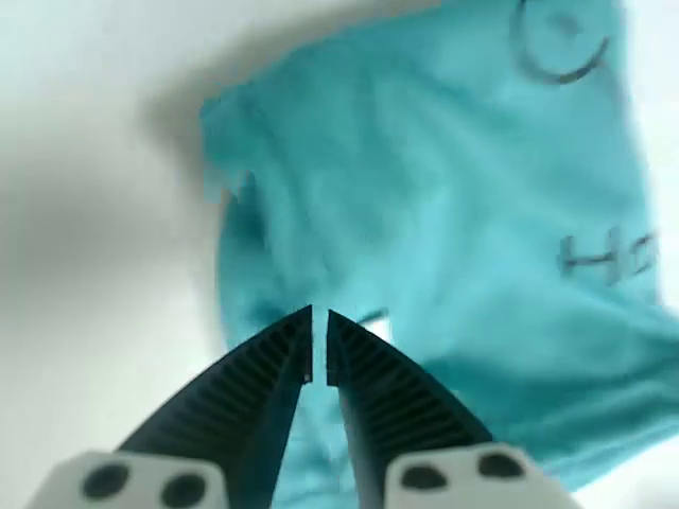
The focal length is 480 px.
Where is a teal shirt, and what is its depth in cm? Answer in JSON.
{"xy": [447, 211], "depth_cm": 15.9}
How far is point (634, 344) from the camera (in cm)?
18.2
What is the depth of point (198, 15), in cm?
14.2
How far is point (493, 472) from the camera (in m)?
0.074
